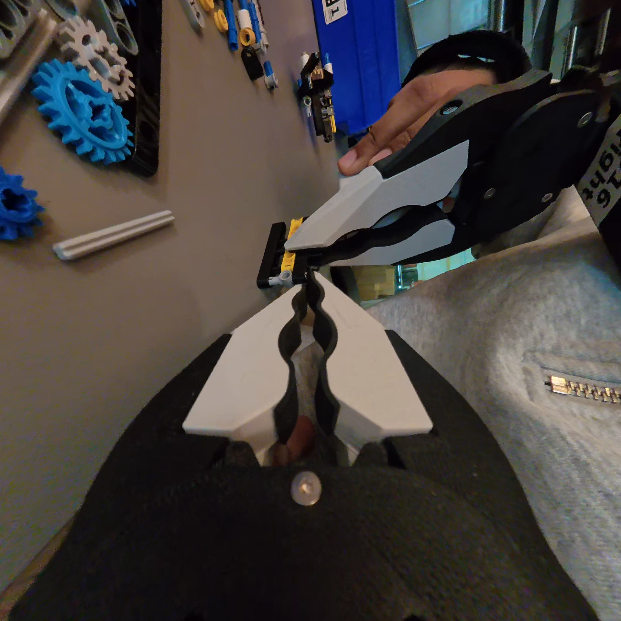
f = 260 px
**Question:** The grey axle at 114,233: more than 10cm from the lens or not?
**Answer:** No.

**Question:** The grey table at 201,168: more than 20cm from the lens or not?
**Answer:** No.

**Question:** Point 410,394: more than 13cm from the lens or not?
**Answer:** No.

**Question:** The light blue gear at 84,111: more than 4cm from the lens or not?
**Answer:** Yes.

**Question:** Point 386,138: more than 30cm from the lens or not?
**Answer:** No.

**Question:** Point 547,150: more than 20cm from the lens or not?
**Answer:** No.

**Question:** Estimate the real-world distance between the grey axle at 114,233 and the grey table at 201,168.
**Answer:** 6.0cm.

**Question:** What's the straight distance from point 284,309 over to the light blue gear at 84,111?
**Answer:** 8.1cm.

